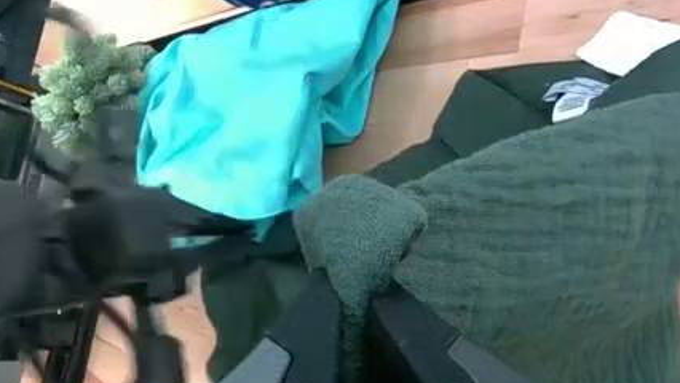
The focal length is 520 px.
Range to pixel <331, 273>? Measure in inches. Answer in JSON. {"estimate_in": 3.8}
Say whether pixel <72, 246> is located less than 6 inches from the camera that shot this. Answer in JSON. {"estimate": false}
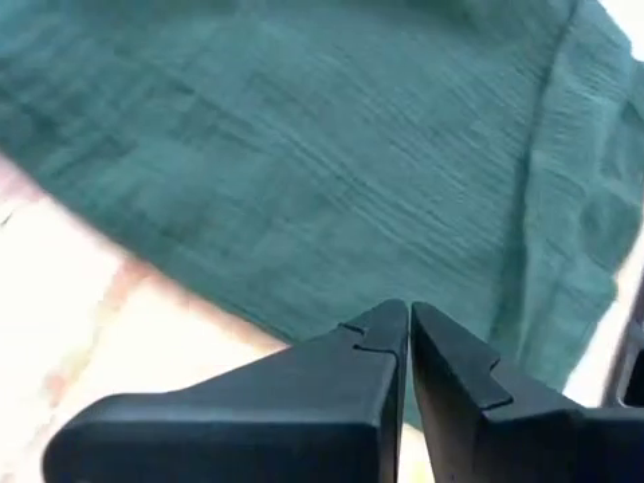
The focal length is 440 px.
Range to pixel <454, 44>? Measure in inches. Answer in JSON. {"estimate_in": 8.8}
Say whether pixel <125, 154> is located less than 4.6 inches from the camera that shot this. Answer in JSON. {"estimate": false}
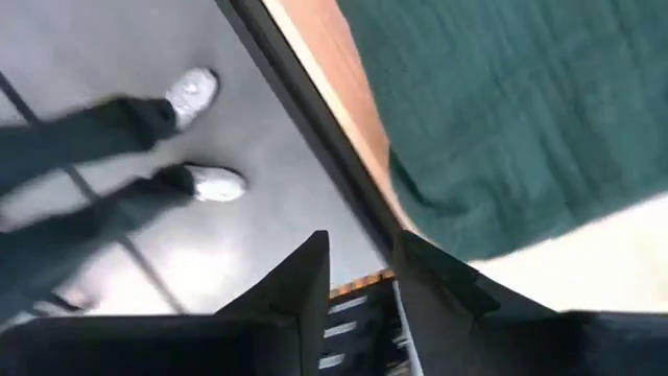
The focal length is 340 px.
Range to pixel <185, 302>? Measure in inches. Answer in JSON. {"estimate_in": 54.9}
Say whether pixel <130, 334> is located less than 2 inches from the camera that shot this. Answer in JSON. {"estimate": true}
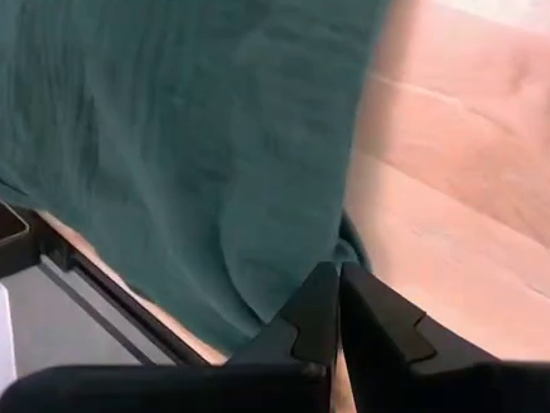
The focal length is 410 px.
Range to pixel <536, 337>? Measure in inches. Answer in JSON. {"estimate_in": 4.4}
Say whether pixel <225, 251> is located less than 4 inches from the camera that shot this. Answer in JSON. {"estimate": false}
